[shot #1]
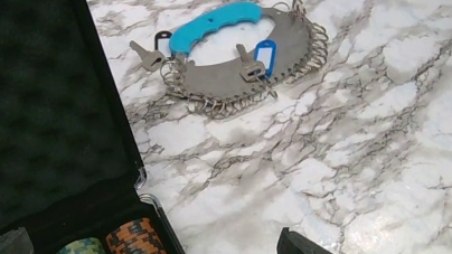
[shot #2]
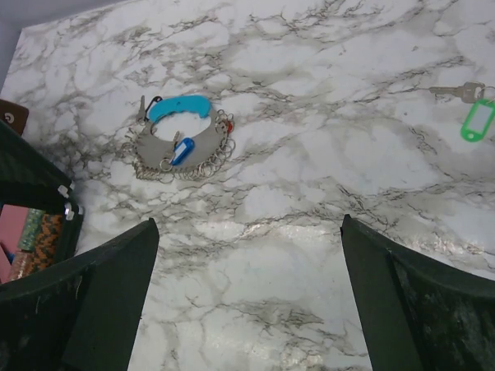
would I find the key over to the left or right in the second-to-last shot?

left

